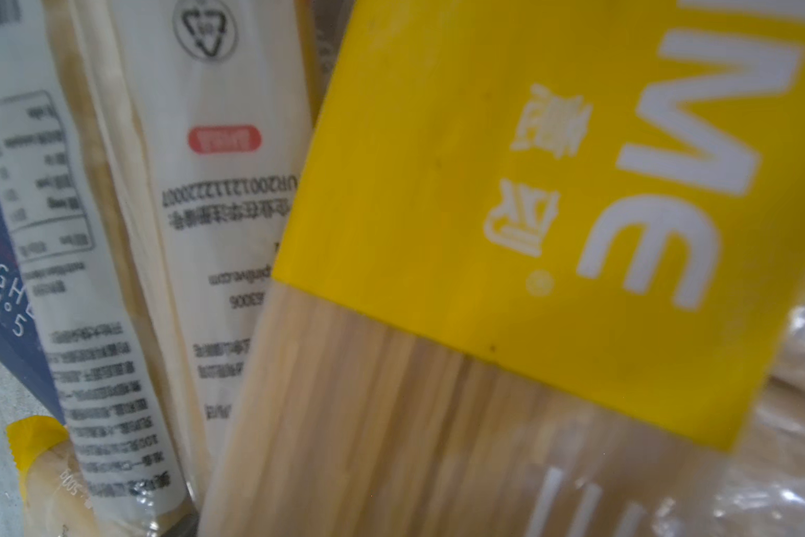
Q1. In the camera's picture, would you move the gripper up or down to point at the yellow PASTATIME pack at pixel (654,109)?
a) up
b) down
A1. a

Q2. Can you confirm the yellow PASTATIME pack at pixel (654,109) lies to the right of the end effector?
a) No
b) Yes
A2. b

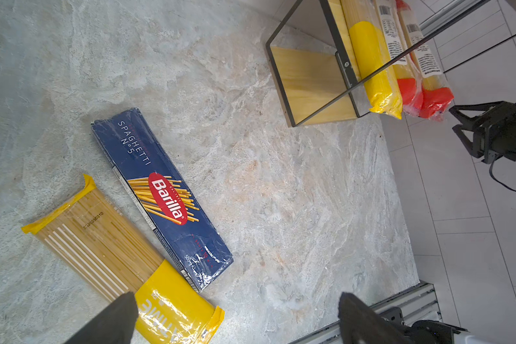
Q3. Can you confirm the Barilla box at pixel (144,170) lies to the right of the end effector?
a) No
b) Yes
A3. a

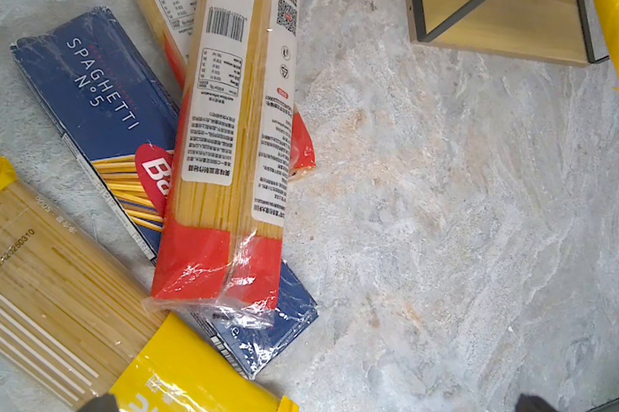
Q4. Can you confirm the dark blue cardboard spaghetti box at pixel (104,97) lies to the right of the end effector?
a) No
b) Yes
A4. a

